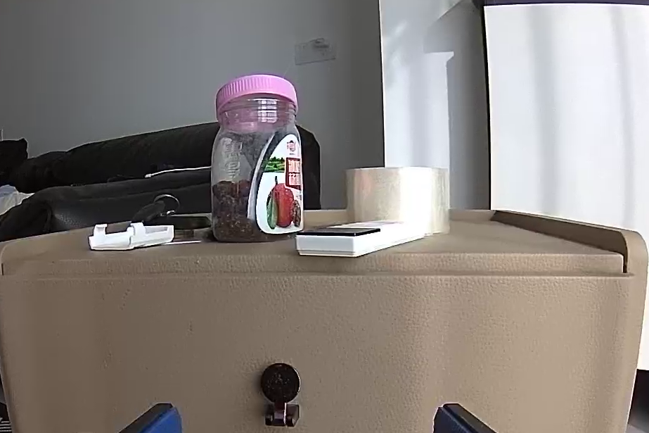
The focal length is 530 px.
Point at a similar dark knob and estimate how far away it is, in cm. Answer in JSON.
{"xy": [280, 385], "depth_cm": 28.2}
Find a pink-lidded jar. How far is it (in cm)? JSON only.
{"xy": [256, 150], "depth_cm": 36.3}
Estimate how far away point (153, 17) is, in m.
2.087
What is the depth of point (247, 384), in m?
0.292
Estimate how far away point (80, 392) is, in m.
0.310
